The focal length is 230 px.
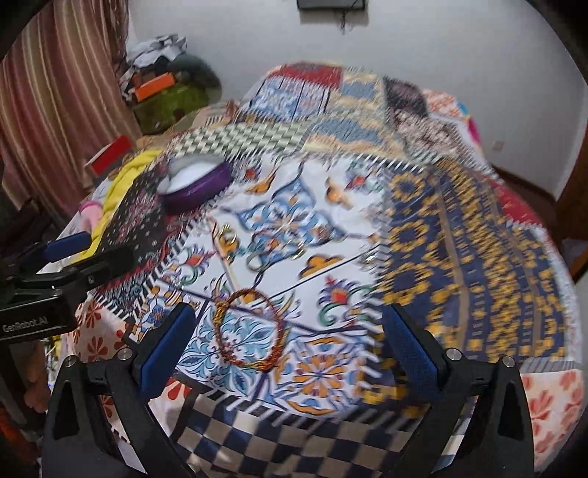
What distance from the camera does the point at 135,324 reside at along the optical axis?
0.16 m

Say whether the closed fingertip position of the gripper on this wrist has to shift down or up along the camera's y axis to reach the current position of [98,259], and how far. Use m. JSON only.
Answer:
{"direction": "up", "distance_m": 0.027}

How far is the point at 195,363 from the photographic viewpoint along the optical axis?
139 mm

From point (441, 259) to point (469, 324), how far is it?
64 millimetres

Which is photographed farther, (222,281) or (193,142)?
(193,142)

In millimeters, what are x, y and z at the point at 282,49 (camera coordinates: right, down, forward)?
(-27, -1270, 1083)

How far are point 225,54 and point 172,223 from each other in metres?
1.66

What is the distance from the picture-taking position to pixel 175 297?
0.18 metres

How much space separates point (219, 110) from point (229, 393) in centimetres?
115.5

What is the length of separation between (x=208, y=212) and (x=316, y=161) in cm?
13.7

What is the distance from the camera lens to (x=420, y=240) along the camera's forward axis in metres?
0.18

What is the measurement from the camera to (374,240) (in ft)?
0.69

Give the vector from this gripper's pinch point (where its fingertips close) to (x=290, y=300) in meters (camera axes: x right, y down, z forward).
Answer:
(0.002, 0.008, 0.045)

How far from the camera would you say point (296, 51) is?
1078 mm

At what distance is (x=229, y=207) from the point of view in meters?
0.25

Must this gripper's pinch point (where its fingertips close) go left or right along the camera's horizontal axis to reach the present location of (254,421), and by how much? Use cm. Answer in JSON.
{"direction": "left", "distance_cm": 2.0}

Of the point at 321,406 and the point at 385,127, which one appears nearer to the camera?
the point at 321,406

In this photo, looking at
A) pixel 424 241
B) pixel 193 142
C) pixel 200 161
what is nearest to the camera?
pixel 424 241

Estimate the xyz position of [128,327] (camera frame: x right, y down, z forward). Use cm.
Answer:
(-14.5, 7.8, 16.1)

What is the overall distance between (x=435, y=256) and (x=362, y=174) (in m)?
0.13

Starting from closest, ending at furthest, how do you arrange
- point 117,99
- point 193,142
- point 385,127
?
1. point 193,142
2. point 385,127
3. point 117,99

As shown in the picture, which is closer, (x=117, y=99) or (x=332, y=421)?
(x=332, y=421)

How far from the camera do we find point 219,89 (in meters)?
1.45

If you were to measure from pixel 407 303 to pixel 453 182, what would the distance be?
0.17 m

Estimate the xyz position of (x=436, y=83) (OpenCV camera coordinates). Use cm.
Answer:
(93.6, -99.6, 91.6)

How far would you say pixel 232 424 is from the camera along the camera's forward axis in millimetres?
103

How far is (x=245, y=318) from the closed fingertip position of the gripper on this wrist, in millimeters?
54
